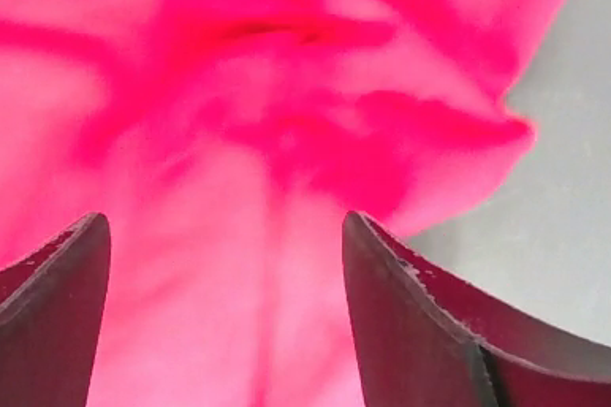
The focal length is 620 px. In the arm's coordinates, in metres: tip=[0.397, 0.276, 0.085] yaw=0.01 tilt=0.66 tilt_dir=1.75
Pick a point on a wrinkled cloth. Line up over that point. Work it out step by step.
Wrinkled cloth: pixel (257, 40)
Where the gripper would land: (251, 158)
Error right in the image ≈ 0.001 m
Error up in the image ≈ 0.039 m
Image right, in the arm's axes = (cos(yaw), sin(yaw)) = (cos(0.01), sin(0.01)) = (1.000, 0.010)
Image up, in the arm's axes = (-sin(yaw), cos(yaw)) = (-0.010, 1.000)
Move = error right × image right + error up × image up = 0.001 × (1.000, 0.010) + 0.039 × (-0.010, 1.000) = (0.001, 0.039) m
New position = tip + move = (0.397, 0.276) + (0.001, 0.039) = (0.398, 0.315) m
Distance to move = √(0.001² + 0.039²) = 0.039 m
Lined up before the move (within 0.02 m)? 0.039 ≥ 0.02, so no
